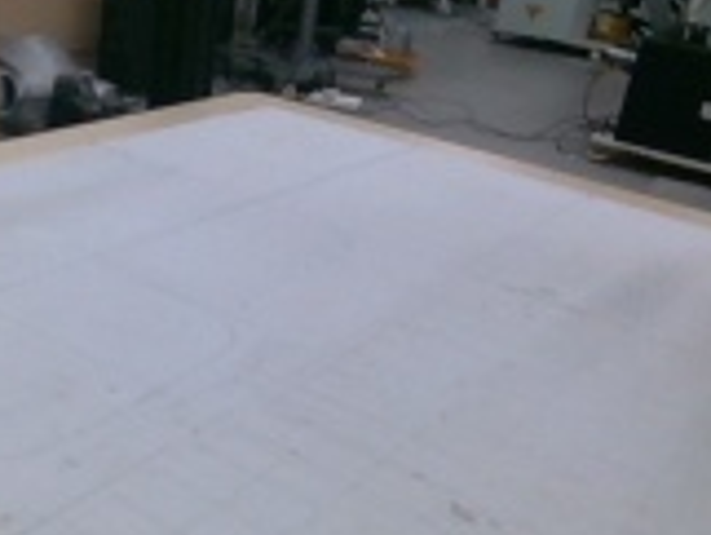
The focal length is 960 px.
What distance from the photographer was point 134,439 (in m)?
0.306

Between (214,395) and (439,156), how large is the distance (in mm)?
408

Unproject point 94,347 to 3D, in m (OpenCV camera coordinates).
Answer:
(-0.100, 0.031, 0.359)

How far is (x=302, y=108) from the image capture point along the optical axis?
803 mm

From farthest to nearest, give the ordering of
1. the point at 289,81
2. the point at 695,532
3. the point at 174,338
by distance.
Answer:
the point at 289,81 → the point at 174,338 → the point at 695,532

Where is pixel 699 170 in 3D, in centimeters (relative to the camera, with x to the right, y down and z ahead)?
(109.8, -31.0, 339.5)

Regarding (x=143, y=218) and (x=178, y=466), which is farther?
(x=143, y=218)

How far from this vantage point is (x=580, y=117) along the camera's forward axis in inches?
157.63

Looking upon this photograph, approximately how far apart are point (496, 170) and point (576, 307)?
24.0 cm

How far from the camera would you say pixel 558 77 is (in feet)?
15.740

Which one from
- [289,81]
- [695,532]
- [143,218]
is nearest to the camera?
[695,532]

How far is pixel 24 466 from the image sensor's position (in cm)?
28.1

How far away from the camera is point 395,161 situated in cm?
68.9

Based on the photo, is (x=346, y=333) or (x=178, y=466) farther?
(x=346, y=333)

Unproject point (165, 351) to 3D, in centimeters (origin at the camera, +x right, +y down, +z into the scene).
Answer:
(-7.4, 3.3, 36.7)

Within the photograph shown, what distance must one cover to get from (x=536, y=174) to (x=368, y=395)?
0.388m

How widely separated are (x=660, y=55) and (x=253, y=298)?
314.9 cm

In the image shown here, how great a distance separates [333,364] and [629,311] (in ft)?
0.571

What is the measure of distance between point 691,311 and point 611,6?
18.325 feet

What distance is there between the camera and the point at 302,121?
0.754 metres

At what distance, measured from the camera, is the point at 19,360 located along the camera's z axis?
341 millimetres

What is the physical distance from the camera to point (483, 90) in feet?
14.025

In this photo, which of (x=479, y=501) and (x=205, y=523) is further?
(x=479, y=501)
